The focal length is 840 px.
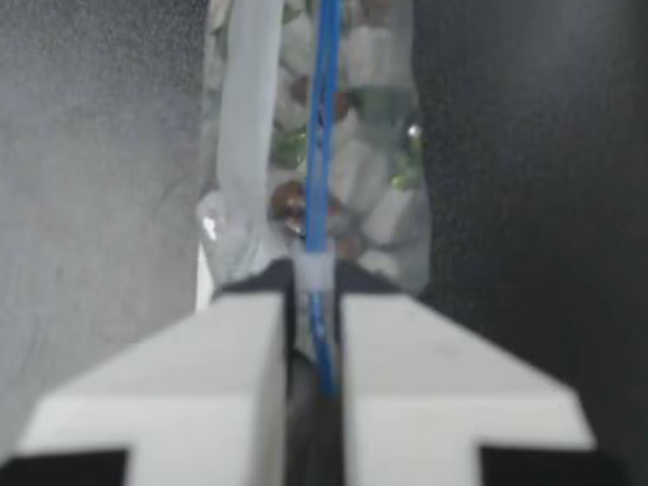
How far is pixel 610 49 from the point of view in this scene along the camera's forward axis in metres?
0.311

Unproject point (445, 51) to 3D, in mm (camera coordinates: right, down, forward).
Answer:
(43, -68, 300)

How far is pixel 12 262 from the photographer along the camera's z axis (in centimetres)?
25.8

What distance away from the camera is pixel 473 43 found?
30.3cm

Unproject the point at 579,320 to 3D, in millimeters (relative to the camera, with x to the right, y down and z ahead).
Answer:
(87, 26, 287)

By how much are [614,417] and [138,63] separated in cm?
19.9

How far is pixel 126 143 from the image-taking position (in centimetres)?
27.1

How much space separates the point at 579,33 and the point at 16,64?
200mm

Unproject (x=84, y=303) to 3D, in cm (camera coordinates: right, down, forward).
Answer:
(-7.5, 1.9, 25.8)

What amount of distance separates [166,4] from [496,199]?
0.132 meters

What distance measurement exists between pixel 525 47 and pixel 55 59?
165 millimetres

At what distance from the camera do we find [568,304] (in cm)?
28.8

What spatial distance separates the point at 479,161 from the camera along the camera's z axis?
294mm

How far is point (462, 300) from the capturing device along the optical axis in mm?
282

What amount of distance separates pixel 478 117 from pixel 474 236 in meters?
0.043

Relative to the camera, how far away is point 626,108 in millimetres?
307

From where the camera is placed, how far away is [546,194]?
29.5 cm

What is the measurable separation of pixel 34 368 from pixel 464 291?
141mm
